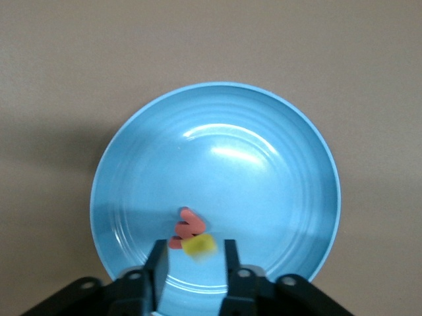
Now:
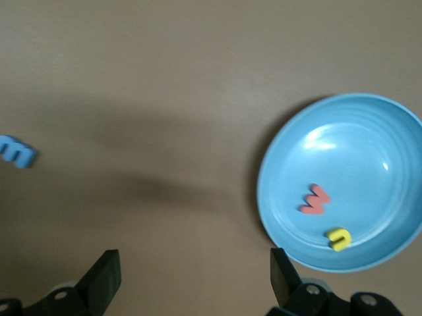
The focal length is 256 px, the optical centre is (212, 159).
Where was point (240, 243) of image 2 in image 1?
hidden
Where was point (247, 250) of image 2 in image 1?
hidden
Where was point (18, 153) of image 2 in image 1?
out of view
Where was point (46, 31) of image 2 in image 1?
out of view
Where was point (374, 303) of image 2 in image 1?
on the gripper
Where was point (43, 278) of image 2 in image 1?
out of view
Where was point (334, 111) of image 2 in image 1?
[193, 108]
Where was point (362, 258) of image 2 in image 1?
hidden
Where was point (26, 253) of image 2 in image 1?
out of view
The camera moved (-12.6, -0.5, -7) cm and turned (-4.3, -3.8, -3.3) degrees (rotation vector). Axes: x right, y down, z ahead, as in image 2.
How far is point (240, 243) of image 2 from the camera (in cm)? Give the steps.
In image 1: hidden, so can't triangulate
Estimated depth ≈ 30.0 cm
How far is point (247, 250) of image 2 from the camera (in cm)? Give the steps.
In image 1: hidden, so can't triangulate
Estimated depth ≈ 30.2 cm
